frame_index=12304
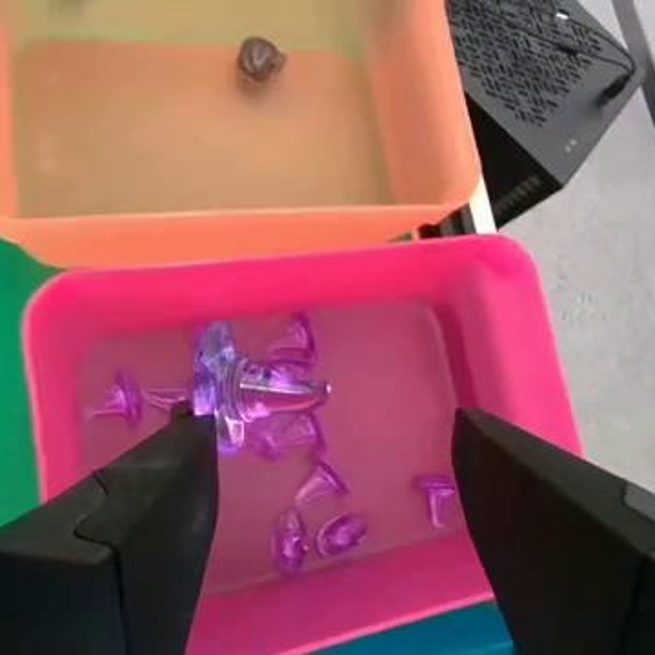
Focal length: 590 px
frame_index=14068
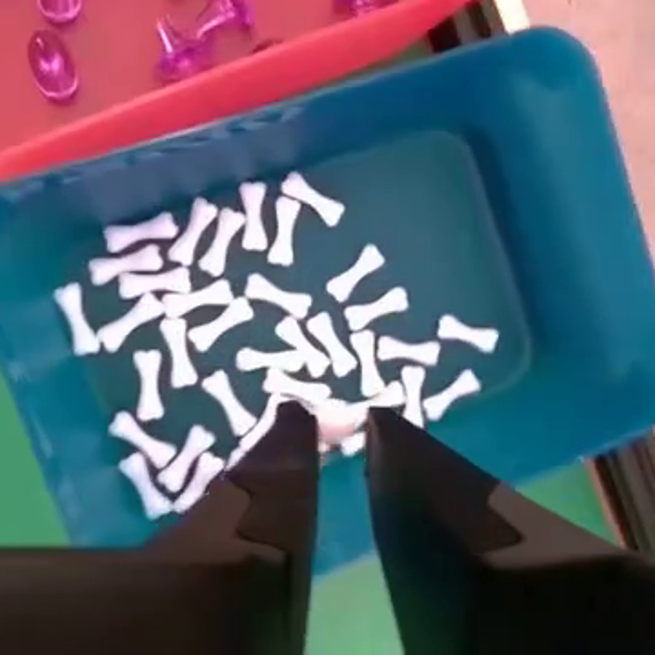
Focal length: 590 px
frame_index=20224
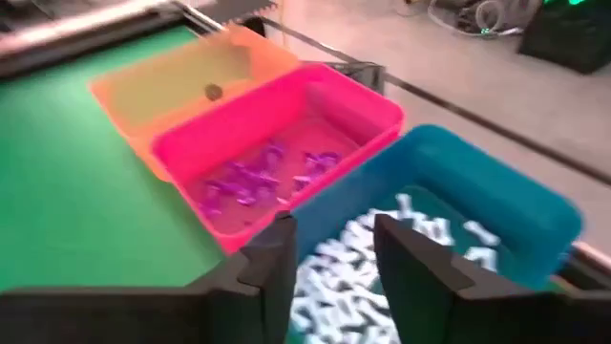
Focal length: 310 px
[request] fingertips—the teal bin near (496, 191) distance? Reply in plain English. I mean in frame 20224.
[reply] Straight-line range from the fingertips to the teal bin near (496, 191): 177 millimeters.
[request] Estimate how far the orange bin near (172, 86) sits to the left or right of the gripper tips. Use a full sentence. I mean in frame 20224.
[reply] Seen from the wrist camera, the orange bin near (172, 86) is offset from the fingertips by 168 millimeters to the left.
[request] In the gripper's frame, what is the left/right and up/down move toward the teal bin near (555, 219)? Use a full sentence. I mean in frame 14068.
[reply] In the wrist camera view, aligning the jaws with the teal bin near (555, 219) takes a move of 84 millimeters to the right and 20 millimeters up.
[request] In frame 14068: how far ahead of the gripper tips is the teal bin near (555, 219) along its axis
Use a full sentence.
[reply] In the gripper's forward direction, the gap from the tips to the teal bin near (555, 219) measures 110 millimeters.
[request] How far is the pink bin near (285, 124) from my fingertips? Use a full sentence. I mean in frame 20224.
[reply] From the end effector fingertips to the pink bin near (285, 124) it is 238 millimeters.
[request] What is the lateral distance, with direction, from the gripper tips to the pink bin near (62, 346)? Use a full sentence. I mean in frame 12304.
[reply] The left/right gap between the gripper fingers and the pink bin near (62, 346) measures 91 millimeters to the left.
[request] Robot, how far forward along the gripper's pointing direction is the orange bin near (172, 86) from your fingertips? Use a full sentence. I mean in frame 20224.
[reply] Depth-wise, along the approach, the orange bin near (172, 86) lies in front of the fingers by 276 millimeters.
